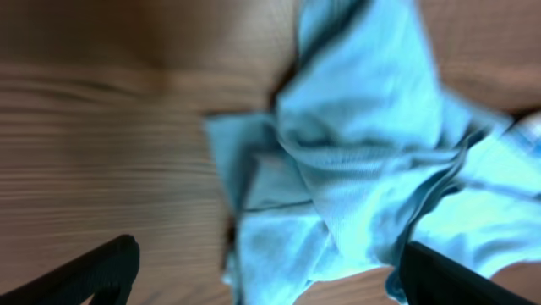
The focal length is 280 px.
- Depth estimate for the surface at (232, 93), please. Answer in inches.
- It's about 5.3 in away.
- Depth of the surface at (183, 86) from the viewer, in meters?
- I'd estimate 0.129 m.
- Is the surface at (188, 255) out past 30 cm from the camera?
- no
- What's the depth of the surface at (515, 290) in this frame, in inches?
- Roughly 11.3 in from the viewpoint.
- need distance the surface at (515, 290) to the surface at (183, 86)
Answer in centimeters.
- Approximately 38.1 cm.
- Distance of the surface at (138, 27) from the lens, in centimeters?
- About 11.4 cm from the camera.
